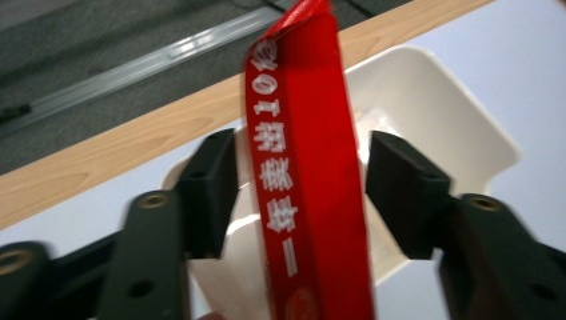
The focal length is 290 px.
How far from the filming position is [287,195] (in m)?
0.117

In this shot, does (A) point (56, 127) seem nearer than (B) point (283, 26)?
No

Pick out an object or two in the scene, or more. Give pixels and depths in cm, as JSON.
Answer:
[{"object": "glossy red pouch", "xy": [307, 200], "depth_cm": 11.7}, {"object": "white plastic tub", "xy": [459, 127], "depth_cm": 23.6}]

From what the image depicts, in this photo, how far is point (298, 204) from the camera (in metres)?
0.116

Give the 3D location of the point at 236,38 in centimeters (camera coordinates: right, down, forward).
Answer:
(-18.8, -49.9, 117.8)

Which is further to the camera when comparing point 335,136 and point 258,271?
point 258,271

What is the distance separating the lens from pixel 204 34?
1178 mm

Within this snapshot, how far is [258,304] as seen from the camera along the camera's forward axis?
249 millimetres

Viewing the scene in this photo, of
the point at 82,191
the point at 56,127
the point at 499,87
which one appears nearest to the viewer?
the point at 82,191

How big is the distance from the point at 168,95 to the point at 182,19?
14.44 inches

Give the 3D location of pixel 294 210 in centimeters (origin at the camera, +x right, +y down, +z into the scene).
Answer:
(0.4, 2.0, 11.6)

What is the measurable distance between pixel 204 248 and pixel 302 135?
0.196ft

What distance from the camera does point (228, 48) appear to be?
45.62 inches

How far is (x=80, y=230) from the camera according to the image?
26.6 cm

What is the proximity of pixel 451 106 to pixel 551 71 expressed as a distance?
21.9 cm

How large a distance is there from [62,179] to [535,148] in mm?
501

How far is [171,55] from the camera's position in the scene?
3.717 ft

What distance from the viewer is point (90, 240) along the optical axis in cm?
26.4
